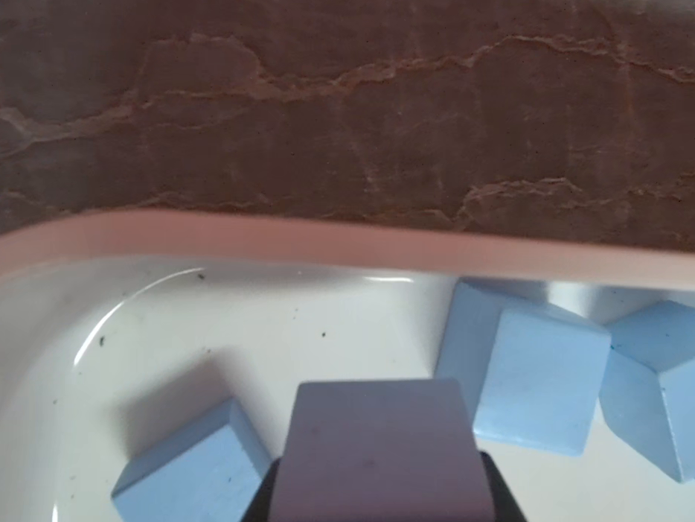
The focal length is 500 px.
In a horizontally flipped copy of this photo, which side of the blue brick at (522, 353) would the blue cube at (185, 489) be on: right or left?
right
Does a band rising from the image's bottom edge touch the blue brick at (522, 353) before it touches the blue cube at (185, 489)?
no
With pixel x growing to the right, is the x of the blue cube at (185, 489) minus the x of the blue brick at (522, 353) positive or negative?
negative
